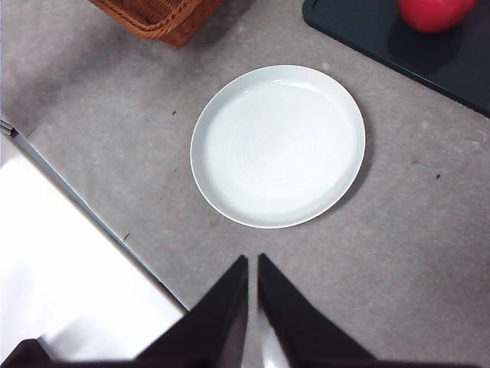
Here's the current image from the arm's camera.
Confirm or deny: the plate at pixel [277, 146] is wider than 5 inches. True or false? true
